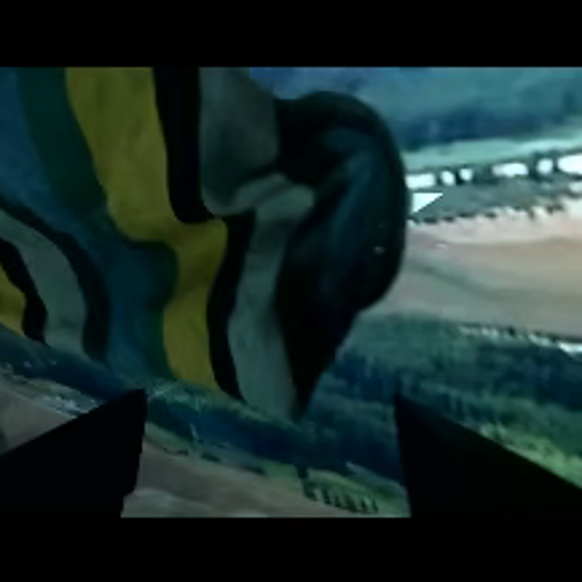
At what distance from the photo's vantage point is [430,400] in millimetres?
202

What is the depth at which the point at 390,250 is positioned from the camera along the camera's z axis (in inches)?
7.74

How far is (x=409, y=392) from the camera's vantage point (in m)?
0.21

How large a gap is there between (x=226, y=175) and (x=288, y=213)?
0.03m

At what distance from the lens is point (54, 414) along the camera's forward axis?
315 mm

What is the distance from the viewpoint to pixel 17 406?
1.082 feet

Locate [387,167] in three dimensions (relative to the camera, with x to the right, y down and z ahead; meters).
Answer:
(0.029, -0.037, 0.190)

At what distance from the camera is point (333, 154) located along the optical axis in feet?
0.65

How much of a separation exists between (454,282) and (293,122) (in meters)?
0.07

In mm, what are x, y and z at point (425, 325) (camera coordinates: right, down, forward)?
(42, 11, 198)

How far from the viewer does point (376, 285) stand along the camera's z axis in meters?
0.20

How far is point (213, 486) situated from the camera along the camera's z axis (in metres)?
0.27

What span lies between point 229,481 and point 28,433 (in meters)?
0.14

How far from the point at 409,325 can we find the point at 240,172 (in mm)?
77

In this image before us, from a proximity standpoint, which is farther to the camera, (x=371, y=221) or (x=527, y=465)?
(x=371, y=221)

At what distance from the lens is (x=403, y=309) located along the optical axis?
0.20 metres

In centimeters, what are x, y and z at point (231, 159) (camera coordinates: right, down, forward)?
(-2.0, -4.5, 21.2)

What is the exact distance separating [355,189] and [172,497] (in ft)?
0.57

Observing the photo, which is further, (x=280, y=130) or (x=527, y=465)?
(x=280, y=130)

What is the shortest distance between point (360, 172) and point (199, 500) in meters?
0.17
